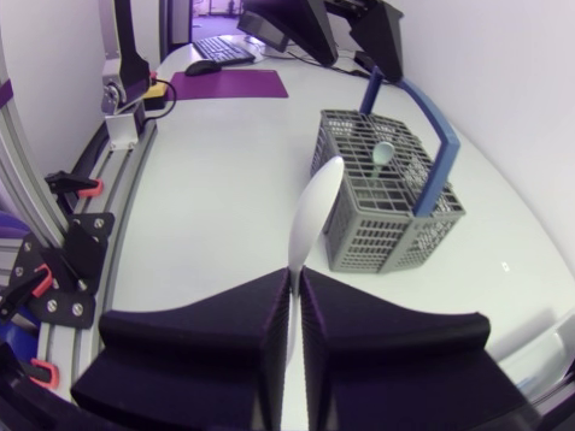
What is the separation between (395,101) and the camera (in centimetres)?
80.8

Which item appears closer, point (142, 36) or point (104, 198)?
point (104, 198)

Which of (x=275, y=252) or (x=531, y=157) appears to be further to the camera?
(x=531, y=157)

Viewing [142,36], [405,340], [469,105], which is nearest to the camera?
[405,340]

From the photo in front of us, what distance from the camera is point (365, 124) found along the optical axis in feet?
1.252

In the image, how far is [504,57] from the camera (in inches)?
19.40

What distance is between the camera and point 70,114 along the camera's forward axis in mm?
1402

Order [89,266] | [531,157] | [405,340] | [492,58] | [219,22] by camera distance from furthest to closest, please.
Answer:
[219,22] > [492,58] > [531,157] > [89,266] > [405,340]

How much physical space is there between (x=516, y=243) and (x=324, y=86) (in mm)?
706

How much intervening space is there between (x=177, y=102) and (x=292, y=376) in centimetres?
65.3

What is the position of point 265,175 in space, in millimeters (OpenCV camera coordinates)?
(-37, -68, 461)

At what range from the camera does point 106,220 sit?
0.296 metres

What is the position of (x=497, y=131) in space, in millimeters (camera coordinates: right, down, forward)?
(606, -236, 595)

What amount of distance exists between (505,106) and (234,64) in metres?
0.897

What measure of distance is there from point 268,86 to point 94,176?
56.2 centimetres

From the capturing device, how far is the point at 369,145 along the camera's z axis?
342 millimetres

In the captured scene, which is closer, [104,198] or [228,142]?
[104,198]

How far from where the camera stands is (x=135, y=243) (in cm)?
33.5

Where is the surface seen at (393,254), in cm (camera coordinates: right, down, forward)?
(12.6, 4.8, 31.0)

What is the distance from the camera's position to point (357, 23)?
189 millimetres

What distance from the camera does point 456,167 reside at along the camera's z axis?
22.43 inches

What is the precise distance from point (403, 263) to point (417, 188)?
107 millimetres

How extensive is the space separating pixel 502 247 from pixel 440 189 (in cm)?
32.5
